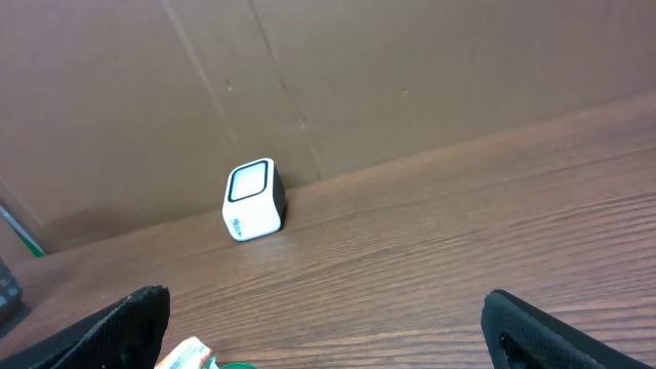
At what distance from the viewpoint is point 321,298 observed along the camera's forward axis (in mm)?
368

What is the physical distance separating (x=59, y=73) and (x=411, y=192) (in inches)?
27.67

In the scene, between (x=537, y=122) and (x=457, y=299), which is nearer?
(x=457, y=299)

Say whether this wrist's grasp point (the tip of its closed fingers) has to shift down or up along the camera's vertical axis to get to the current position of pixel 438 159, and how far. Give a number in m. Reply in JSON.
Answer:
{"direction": "up", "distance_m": 0.075}

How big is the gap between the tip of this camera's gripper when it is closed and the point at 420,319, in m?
0.240

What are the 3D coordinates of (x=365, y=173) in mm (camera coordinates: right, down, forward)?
(74, -17, 612)

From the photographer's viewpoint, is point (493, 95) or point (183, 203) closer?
point (493, 95)

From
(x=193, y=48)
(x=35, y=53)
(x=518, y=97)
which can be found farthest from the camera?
(x=35, y=53)

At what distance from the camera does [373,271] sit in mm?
378

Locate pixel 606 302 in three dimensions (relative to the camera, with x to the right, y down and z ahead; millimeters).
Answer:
(217, 92, 254)

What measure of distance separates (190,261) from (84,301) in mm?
200

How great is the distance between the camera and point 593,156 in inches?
16.41

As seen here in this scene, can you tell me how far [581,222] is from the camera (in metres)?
0.331

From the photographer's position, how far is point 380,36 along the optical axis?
0.525 metres

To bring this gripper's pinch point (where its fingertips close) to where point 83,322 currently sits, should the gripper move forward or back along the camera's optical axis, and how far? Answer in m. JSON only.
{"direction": "back", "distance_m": 0.025}

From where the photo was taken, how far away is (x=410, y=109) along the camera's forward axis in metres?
0.572

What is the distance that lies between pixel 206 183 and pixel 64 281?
34.5 cm

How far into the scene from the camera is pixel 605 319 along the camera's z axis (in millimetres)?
244

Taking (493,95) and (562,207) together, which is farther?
(493,95)

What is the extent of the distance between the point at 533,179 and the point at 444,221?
0.129 m

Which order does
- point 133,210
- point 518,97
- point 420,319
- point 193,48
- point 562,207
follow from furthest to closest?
1. point 133,210
2. point 193,48
3. point 518,97
4. point 562,207
5. point 420,319

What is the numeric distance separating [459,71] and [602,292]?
14.93 inches

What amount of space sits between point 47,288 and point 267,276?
1.791 ft

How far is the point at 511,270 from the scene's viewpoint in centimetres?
31.1

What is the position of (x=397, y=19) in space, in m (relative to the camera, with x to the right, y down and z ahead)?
(0.111, -0.252, 0.510)

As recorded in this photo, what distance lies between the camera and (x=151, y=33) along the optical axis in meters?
0.578

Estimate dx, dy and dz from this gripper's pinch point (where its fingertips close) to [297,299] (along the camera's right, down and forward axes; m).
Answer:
(-0.031, 0.098, 0.284)
